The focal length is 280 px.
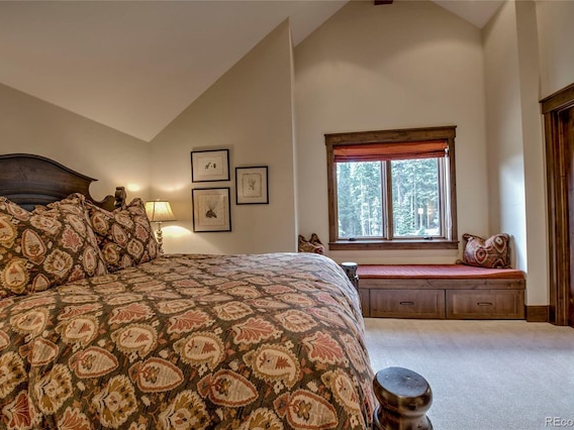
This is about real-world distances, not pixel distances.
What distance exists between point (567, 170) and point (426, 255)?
1.61 meters

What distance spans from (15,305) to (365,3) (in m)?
4.58

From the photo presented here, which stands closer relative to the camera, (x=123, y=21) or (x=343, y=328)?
(x=343, y=328)

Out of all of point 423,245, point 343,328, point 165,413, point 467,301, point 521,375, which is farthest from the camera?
point 423,245

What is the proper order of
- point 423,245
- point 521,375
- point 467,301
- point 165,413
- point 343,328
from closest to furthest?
point 165,413
point 343,328
point 521,375
point 467,301
point 423,245

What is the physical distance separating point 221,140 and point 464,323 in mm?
3226

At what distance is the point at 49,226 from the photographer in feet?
4.40

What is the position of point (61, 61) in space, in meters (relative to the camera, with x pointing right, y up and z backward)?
(-1.65, 1.13, -2.06)

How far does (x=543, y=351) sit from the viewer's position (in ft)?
7.26

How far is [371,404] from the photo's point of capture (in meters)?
0.71

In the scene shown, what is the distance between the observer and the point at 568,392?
5.63ft

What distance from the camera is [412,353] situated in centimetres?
225

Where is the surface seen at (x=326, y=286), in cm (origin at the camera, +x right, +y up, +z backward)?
(18, -31, -124)

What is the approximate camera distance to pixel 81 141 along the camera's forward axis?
2435mm

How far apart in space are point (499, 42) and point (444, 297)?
2925 millimetres

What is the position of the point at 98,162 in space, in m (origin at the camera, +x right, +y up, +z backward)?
(-1.76, 0.49, -2.62)

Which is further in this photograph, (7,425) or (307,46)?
(307,46)

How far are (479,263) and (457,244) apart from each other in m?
0.41

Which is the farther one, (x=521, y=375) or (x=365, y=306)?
(x=365, y=306)

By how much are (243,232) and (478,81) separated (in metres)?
3.49

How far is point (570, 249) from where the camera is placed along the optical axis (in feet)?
8.68

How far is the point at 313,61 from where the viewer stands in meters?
3.81

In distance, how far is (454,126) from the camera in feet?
11.7
